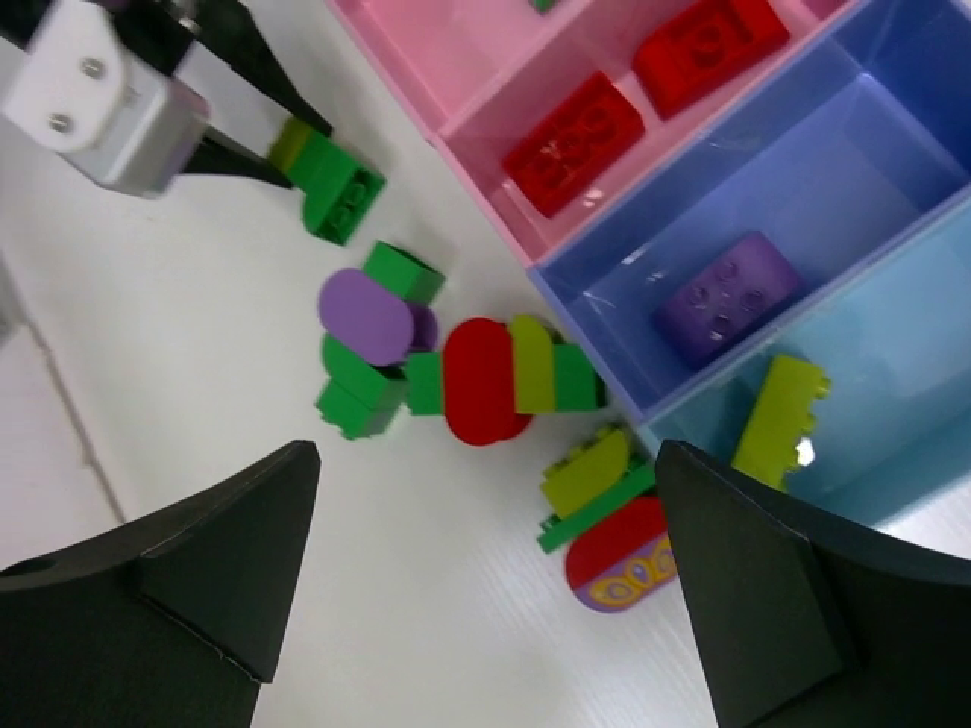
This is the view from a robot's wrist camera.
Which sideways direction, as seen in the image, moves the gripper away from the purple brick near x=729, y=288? left
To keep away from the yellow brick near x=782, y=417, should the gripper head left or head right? left
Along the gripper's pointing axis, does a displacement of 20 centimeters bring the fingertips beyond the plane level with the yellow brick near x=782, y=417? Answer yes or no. yes
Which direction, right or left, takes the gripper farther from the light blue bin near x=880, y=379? left
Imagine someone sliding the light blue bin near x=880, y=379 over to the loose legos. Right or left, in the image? left
